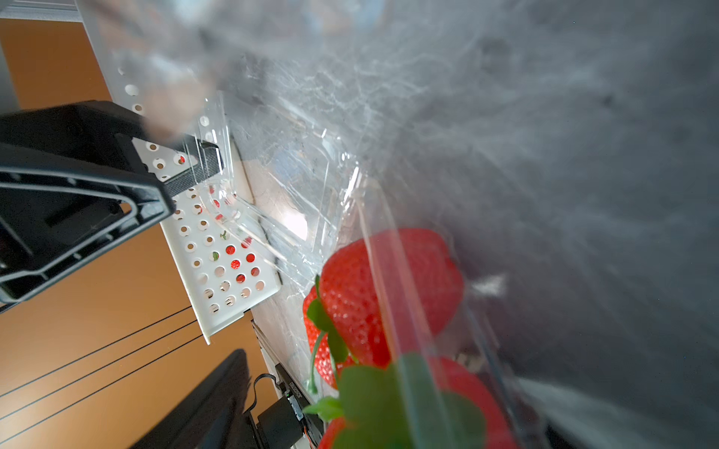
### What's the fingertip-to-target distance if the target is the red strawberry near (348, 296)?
3.3 centimetres, roughly.

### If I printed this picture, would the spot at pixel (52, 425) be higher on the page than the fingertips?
No.

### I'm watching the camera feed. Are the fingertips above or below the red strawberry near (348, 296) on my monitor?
The fingertips appear below the red strawberry near (348, 296) in the photo.

